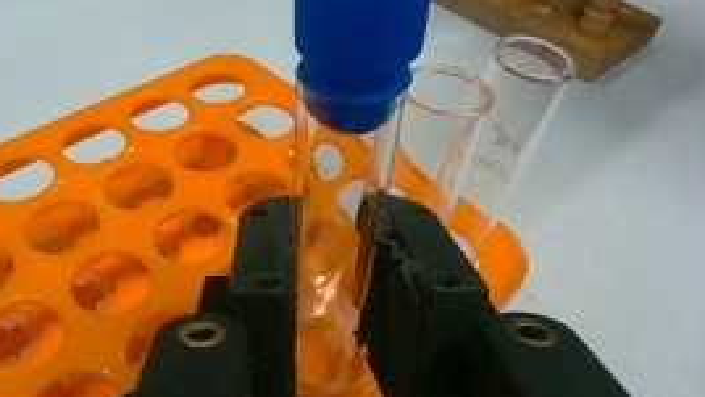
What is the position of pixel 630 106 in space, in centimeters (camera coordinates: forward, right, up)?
(29.7, 13.3, 4.4)

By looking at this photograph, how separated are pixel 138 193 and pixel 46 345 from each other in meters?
0.050

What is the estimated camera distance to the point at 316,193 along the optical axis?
0.237 ft

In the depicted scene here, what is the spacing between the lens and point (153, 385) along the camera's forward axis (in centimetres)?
5.9

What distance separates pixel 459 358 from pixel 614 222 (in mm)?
183

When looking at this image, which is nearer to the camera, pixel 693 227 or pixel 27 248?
pixel 27 248

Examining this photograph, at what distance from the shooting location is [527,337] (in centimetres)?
7.5

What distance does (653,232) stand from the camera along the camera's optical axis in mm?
237

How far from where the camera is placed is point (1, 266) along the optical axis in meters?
0.126

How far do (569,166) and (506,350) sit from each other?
203 mm

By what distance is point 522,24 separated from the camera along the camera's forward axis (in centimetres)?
31.9

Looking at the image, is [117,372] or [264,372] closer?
[264,372]

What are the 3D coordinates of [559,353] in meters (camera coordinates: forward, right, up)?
(0.071, 0.024, -0.019)

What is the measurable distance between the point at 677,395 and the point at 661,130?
0.144 meters

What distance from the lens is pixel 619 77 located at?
1.036 feet

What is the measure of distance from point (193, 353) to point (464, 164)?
5.0cm

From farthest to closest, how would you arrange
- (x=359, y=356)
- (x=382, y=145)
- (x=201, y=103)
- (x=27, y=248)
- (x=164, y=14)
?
(x=164, y=14) > (x=201, y=103) > (x=27, y=248) > (x=359, y=356) > (x=382, y=145)

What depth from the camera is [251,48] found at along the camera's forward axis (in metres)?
0.290

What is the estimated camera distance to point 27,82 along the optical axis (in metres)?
0.246

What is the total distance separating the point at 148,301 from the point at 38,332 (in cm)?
2.5

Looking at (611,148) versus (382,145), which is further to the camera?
(611,148)

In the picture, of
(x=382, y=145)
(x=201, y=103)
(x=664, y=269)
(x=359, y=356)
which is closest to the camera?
(x=382, y=145)

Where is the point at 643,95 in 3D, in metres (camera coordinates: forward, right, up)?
(0.306, 0.143, 0.050)
